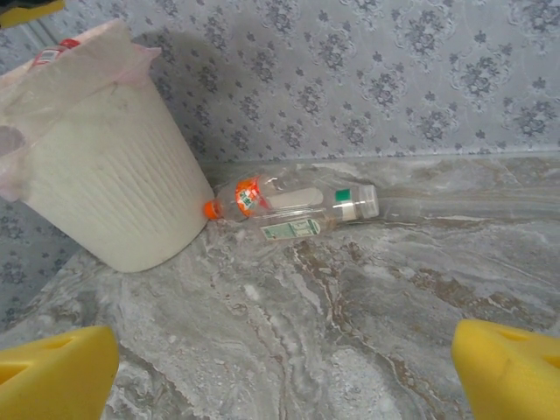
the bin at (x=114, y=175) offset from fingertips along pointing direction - 34.1 cm
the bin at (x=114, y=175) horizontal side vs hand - Left
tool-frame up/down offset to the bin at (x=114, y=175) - Down 7.2 cm
